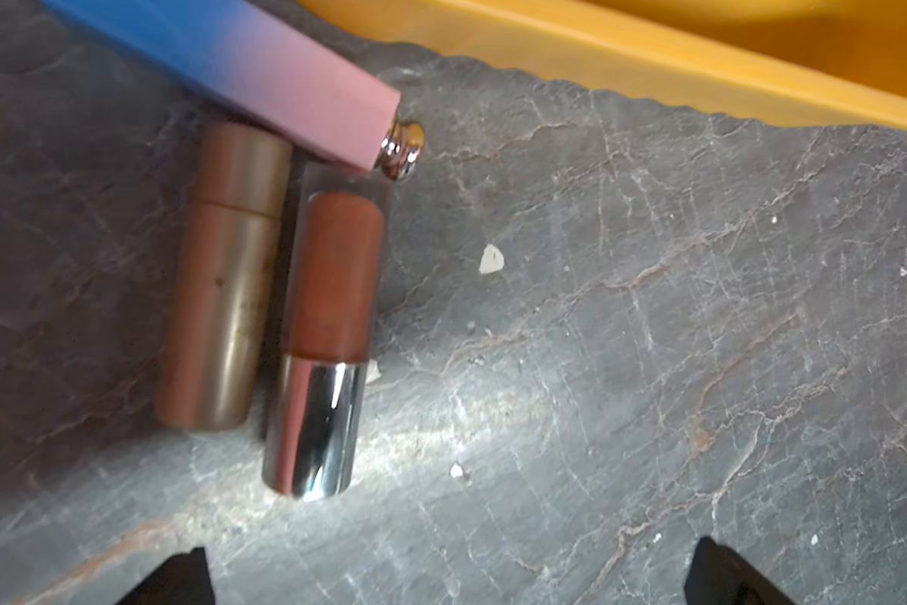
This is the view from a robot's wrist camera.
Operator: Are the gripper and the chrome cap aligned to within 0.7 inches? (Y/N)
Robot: N
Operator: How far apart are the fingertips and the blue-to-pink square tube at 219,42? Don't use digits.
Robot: four inches
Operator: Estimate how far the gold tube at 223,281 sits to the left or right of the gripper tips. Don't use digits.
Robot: two inches to the left
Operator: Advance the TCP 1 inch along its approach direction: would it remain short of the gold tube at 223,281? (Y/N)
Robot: Y
